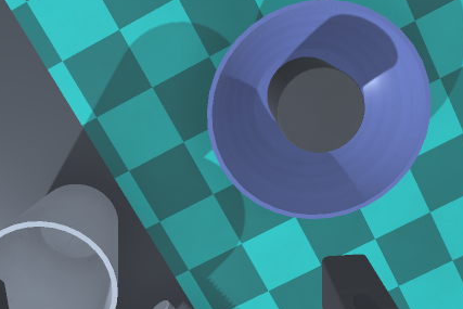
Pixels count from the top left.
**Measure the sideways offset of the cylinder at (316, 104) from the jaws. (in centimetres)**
About 7.5 centimetres right, I think.

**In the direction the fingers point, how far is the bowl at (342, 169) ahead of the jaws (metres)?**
0.260 metres.

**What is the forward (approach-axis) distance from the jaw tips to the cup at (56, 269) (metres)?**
Around 0.251 metres forward.

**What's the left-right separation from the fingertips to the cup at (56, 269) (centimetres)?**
Estimate: 9.1 centimetres left.

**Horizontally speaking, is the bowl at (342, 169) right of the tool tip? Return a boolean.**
True

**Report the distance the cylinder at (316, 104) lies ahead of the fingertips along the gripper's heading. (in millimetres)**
Around 219 millimetres to go.

